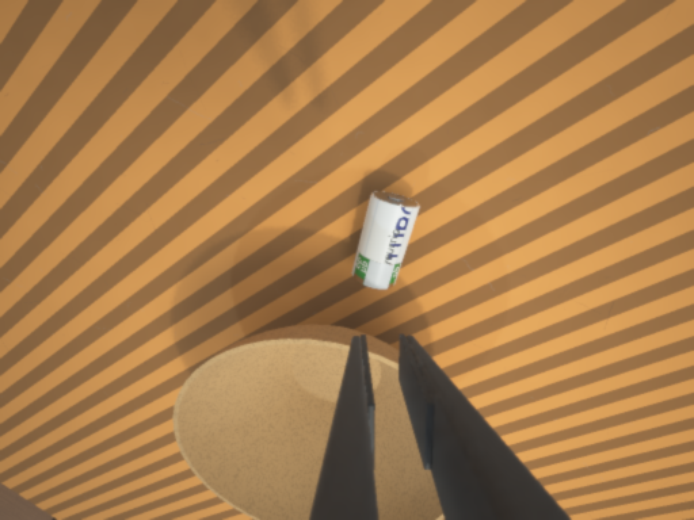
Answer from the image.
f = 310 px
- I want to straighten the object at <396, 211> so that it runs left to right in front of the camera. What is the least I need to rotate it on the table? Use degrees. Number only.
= 78
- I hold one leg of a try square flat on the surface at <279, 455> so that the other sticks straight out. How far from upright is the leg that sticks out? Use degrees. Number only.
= 54
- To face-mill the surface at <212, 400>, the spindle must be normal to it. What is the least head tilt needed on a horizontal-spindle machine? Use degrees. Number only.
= 31
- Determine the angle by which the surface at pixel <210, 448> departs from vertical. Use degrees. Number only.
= 25
